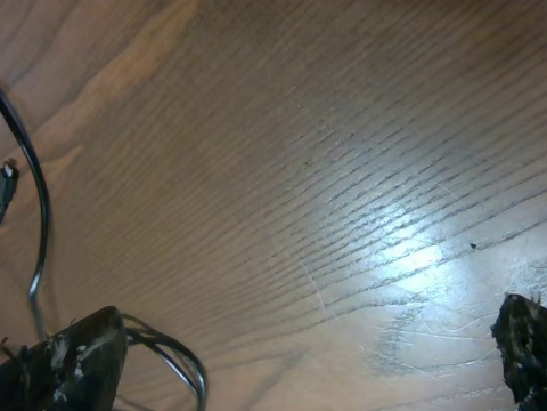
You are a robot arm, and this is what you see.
How far forward until the jaws are level with the plug? Answer in a sentence. I'd say 0.149 metres.
Sideways, where's the plug compared to the fingertips? Tell me briefly. Probably 0.191 metres left.
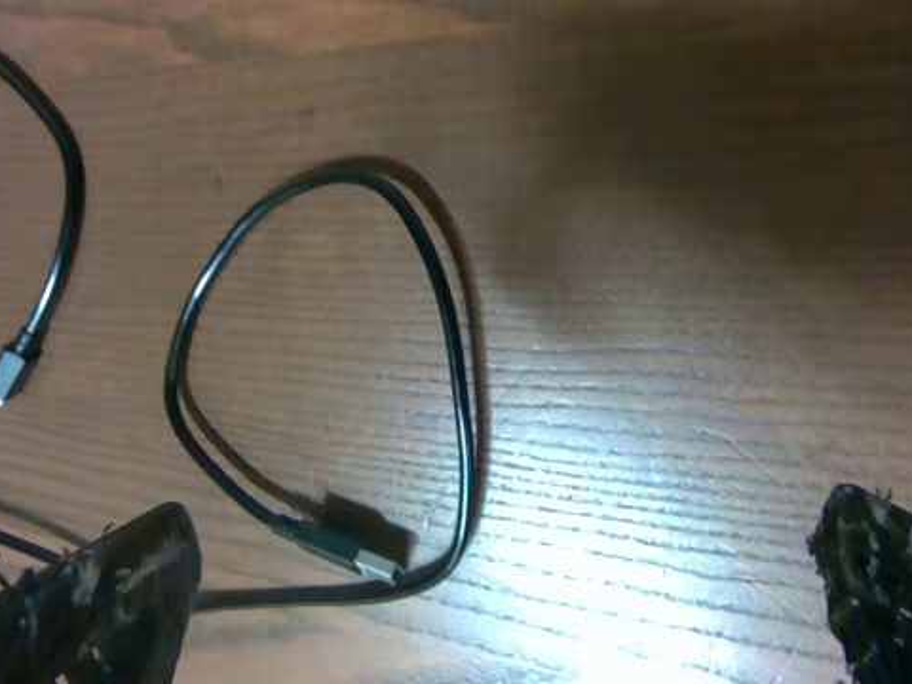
How far forward until the jaws are level with the plug at (x=12, y=369)? Answer in a sentence. I'd say 0.119 metres.
Sideways, where's the plug at (x=12, y=369) compared to the fingertips? Tell me briefly. Probably 0.170 metres left.
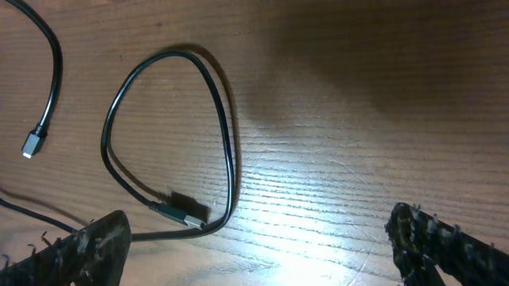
How far forward until the jaws are level with the plug at (x=36, y=138)? Answer in a sentence. I'd say 0.116 metres.
Sideways, where's the plug at (x=36, y=138) compared to the fingertips? Tell me briefly. Probably 0.176 metres left.
